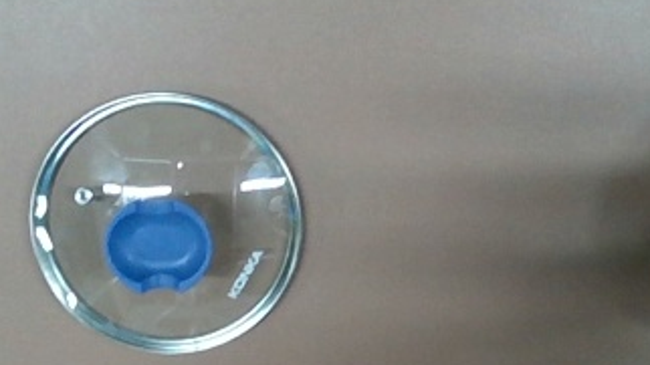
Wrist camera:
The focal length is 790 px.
Would a 6.2 inches slot accommodate the blue knob at (x=156, y=242) widthwise? Reply YES or NO.

YES.

Guess how far the blue knob at (x=156, y=242) is from the lens. Tell me briefly.

The camera sees the blue knob at (x=156, y=242) at a depth of 18.1 inches.

